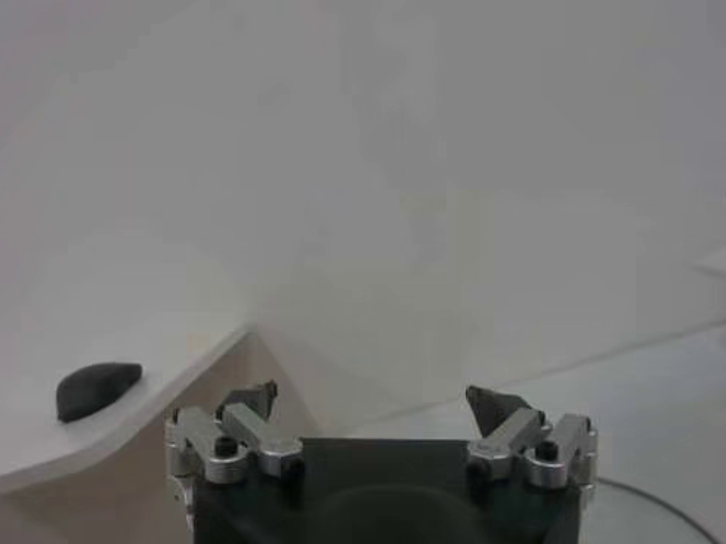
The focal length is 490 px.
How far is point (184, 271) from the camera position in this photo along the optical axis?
68.1cm

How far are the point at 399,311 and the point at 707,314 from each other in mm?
385

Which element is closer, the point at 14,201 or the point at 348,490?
the point at 348,490

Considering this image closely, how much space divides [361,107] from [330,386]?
38.2cm

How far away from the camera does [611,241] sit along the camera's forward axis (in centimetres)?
60.5

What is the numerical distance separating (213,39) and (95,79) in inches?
6.74

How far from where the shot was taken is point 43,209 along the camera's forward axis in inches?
26.72

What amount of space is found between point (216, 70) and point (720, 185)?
628 millimetres

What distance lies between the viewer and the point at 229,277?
675 millimetres

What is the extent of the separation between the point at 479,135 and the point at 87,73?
0.51 metres

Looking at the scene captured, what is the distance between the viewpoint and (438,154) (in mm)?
604

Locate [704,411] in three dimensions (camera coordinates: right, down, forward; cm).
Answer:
(32.9, 13.5, 47.0)

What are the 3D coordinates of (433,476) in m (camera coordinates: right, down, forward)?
(0.021, 0.062, 0.147)

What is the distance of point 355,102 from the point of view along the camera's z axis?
0.60 metres

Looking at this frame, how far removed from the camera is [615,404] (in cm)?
53.3

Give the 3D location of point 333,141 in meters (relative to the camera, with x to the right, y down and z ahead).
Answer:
(-0.038, -0.165, 0.614)

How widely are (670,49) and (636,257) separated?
0.787 ft

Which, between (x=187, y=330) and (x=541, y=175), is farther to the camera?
(x=187, y=330)

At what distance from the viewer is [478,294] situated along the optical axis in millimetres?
640

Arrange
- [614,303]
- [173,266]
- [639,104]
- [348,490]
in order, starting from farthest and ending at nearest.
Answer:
[173,266] > [614,303] > [639,104] > [348,490]

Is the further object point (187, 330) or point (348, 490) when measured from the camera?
point (187, 330)

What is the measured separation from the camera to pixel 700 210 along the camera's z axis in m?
0.59

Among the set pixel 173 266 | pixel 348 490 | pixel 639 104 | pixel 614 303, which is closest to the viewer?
pixel 348 490
